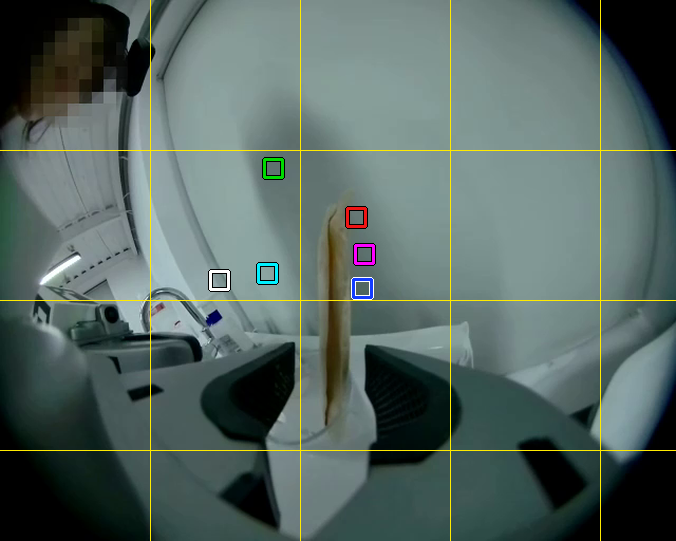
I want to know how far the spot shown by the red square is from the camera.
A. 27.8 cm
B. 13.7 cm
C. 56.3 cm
A. 27.8 cm
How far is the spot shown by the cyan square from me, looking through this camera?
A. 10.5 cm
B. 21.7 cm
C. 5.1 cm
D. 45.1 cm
D. 45.1 cm
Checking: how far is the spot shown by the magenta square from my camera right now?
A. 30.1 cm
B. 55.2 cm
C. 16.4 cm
A. 30.1 cm
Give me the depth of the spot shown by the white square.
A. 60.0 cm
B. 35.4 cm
A. 60.0 cm
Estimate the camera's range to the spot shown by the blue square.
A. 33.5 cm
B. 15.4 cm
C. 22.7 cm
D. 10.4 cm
A. 33.5 cm
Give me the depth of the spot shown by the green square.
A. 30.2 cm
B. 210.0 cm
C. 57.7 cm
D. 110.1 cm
A. 30.2 cm
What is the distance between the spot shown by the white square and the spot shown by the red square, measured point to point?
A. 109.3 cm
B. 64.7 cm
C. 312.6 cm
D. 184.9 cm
B. 64.7 cm
